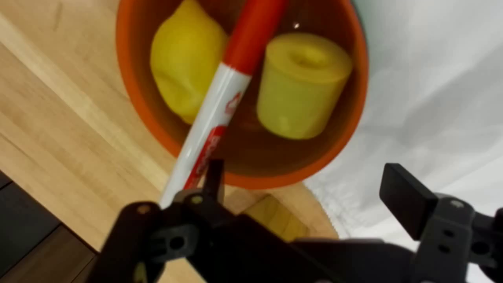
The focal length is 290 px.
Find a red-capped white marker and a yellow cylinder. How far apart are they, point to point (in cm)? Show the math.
Red-capped white marker: pixel (257, 24), depth ≈ 12.1 cm
Yellow cylinder: pixel (308, 67), depth ≈ 12.7 cm
Offset across the image ≈ 2.8 cm
Depth offset = 12.7 - 12.1 = 0.6 cm
Total distance = √(offset across the image² + depth offset²) = √(2.8² + 0.6²) = 2.9 cm
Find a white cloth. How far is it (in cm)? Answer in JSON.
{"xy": [430, 129], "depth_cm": 17.5}
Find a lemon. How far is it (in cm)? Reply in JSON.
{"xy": [189, 43], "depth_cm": 13.3}
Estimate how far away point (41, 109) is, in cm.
26.8
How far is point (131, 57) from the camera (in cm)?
14.4
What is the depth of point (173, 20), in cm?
13.4
